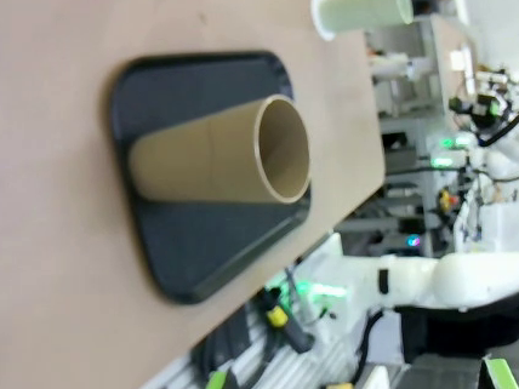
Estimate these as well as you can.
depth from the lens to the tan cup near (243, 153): 32 cm
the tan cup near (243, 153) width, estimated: 7 cm
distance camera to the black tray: 48 cm
